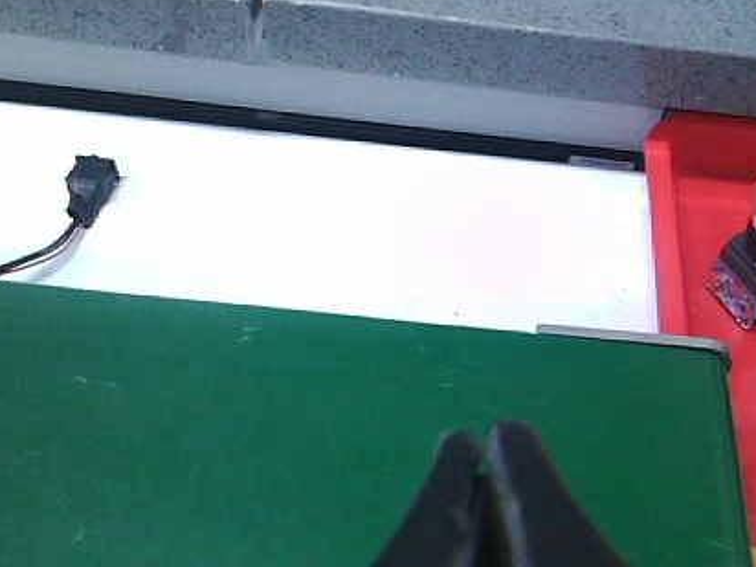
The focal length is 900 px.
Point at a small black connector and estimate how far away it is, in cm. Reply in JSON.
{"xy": [92, 177], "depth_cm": 47.7}
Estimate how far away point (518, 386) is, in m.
0.344
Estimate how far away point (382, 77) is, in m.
0.503
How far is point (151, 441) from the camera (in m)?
0.319
